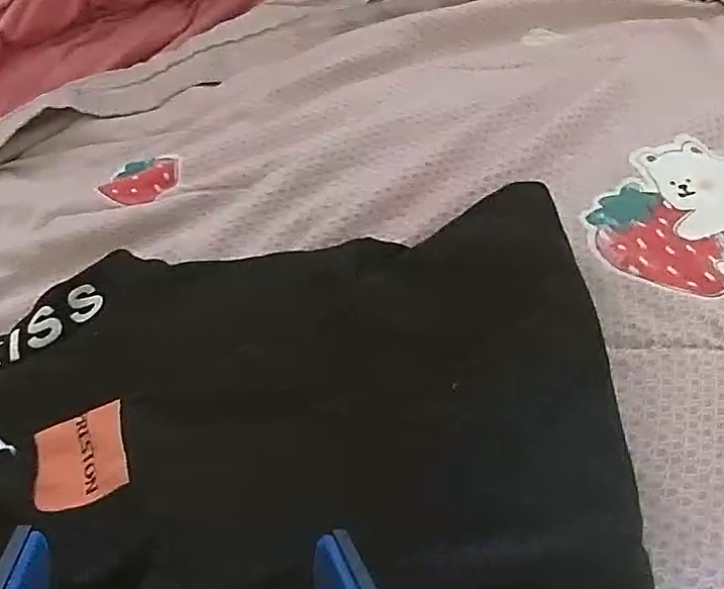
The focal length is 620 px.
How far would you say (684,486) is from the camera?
158 mm

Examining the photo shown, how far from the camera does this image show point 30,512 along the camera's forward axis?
182 millimetres

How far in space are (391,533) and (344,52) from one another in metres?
0.34

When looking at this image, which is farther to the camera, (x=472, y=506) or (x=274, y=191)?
(x=274, y=191)

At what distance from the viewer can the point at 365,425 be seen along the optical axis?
0.605 feet

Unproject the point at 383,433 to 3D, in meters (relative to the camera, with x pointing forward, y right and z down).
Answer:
(0.179, 0.007, 0.040)

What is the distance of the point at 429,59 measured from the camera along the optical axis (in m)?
0.39

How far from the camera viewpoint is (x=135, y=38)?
19.94 inches

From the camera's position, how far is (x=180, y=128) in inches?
16.03

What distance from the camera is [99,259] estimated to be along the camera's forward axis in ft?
1.04

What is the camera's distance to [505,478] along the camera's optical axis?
0.15m

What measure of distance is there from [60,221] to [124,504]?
0.756 ft

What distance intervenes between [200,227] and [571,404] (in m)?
0.21

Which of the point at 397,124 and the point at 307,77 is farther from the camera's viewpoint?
the point at 307,77

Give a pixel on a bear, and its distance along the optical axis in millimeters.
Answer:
(693, 221), 232 millimeters

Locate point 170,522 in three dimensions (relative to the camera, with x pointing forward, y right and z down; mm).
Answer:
(172, -57, 69)

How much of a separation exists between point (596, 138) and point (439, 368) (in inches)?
6.60

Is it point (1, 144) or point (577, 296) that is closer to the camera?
point (577, 296)
